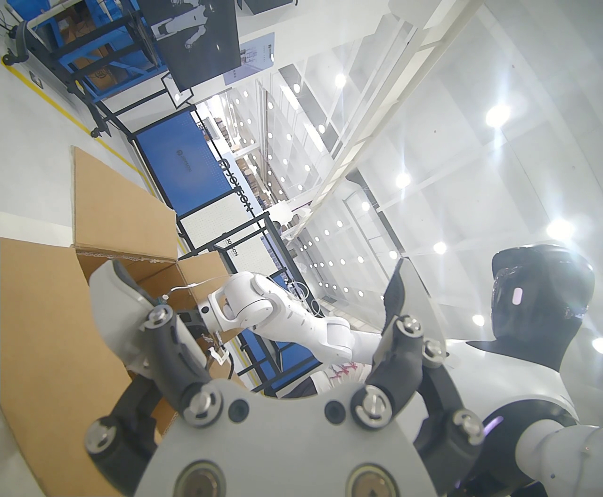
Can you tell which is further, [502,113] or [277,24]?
[502,113]

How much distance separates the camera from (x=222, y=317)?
411 mm

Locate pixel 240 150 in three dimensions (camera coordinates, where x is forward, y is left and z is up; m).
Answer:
(5.727, 1.234, 2.601)

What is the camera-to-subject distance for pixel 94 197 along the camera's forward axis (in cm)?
26.3

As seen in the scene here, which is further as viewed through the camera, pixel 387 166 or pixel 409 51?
pixel 387 166

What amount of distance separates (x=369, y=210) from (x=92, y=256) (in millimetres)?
6244

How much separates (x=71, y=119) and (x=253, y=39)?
2.449 metres

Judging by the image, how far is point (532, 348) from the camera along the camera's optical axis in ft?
1.375

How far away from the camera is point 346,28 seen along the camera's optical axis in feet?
11.289

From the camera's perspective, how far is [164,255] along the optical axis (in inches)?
17.32

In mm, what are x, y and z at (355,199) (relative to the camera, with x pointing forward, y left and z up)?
(6117, -1842, 1431)

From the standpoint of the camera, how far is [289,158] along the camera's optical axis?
244.52 inches

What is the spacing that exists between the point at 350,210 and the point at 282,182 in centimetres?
204.2

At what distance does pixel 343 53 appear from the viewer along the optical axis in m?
4.070

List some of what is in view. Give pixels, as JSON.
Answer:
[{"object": "box", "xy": [37, 306]}]

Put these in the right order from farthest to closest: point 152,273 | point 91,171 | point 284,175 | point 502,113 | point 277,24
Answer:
1. point 284,175
2. point 502,113
3. point 277,24
4. point 152,273
5. point 91,171

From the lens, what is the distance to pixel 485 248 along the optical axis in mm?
3998

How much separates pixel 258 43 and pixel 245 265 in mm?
3113
